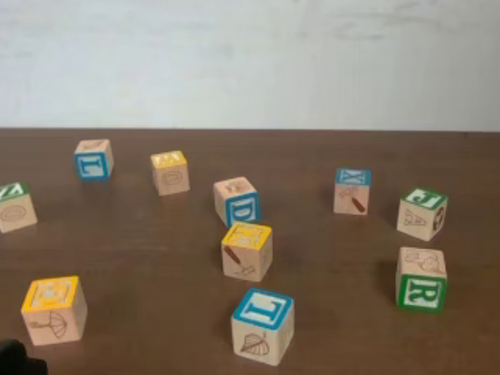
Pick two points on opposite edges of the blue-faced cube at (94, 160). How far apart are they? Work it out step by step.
Real size ~ 4.0 cm
Edges: (94, 140), (94, 179)
Size in pixels = 179 - 140 = 39 px
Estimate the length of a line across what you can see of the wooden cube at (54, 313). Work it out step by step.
Real size ~ 4.2 cm
Edges: (50, 278), (58, 343)
Size in pixels = sqrt((58 - 50)**2 + (343 - 278)**2) = 65 px
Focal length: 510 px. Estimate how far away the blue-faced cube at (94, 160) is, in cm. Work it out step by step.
Distance = focal length * real size / size in pixels = 510 * 4.0 / 39 = 52.3 cm
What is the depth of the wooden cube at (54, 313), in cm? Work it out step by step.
Distance = focal length * real size / size in pixels = 510 * 4.2 / 65 = 33.0 cm
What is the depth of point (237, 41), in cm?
58.9
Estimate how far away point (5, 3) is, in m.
0.57
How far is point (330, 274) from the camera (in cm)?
38.9
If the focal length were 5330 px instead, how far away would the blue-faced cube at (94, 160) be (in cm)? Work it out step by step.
Distance = focal length * real size / size in pixels = 5330 * 4.0 / 39 = 546.7 cm
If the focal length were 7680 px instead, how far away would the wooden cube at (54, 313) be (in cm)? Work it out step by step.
Distance = focal length * real size / size in pixels = 7680 * 4.2 / 65 = 496.2 cm
